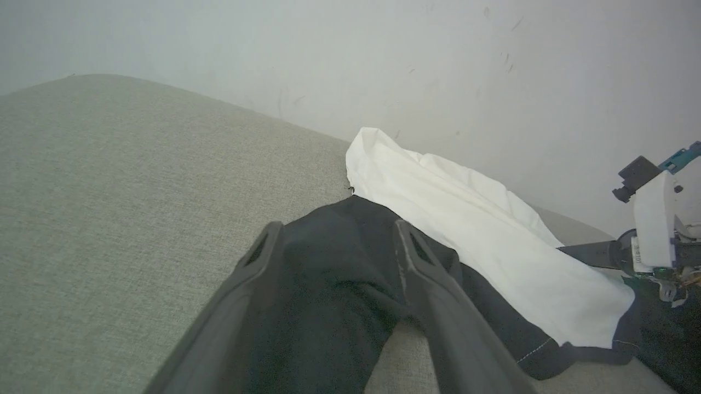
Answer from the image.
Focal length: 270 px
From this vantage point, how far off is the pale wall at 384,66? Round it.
Depth: 52 cm.
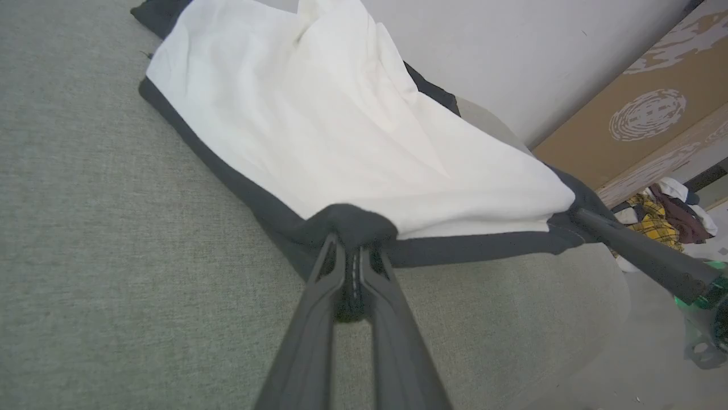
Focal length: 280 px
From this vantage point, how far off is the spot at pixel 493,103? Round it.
Depth: 79 cm.
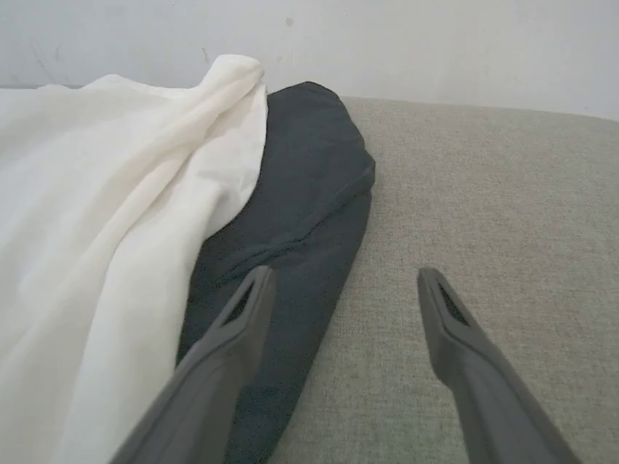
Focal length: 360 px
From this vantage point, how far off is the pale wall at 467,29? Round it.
Depth: 44 cm.
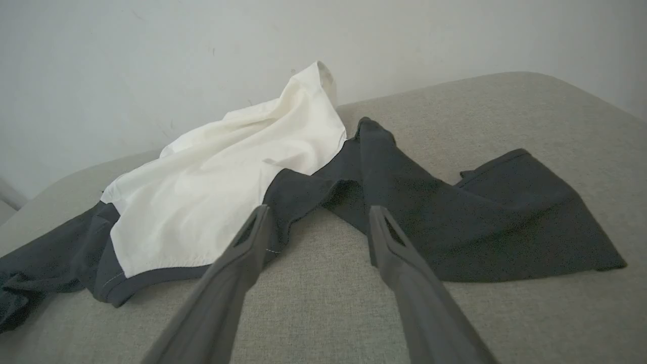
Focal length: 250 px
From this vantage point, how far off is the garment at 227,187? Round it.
Depth: 29 cm.
